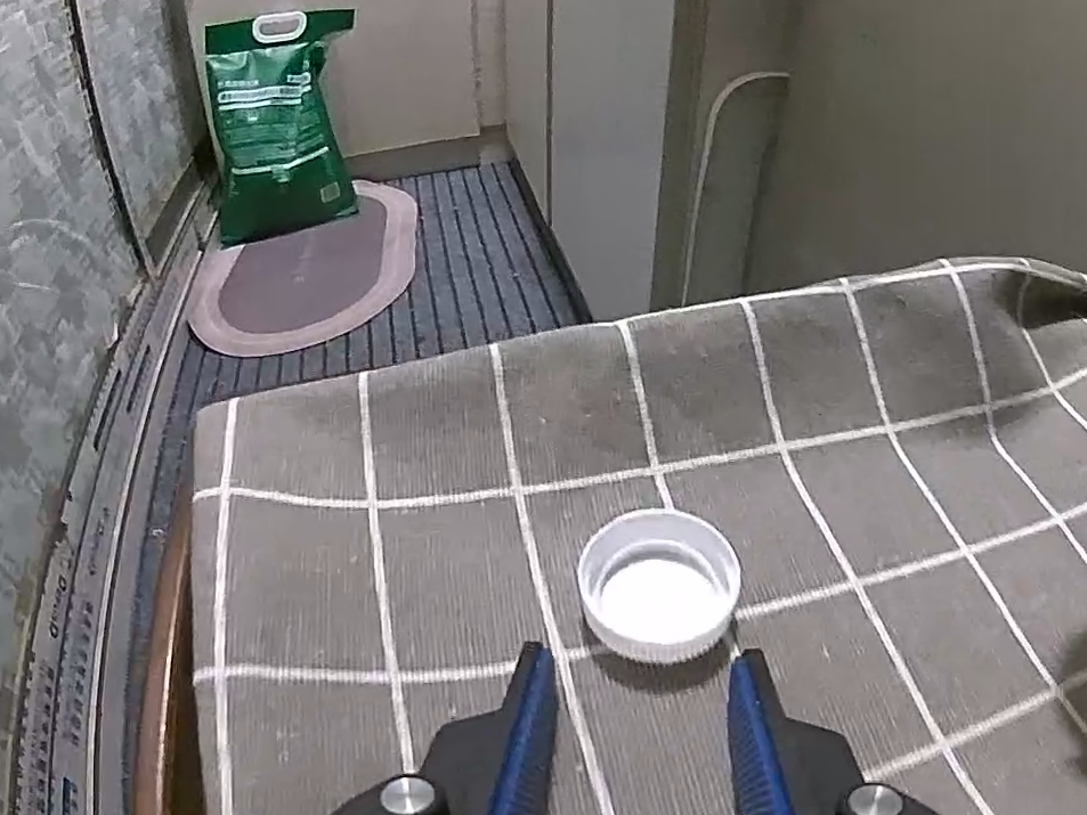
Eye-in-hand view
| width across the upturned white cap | 33 millimeters. |
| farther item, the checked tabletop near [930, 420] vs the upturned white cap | The checked tabletop. |
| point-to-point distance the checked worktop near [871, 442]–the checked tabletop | 21 millimeters. |
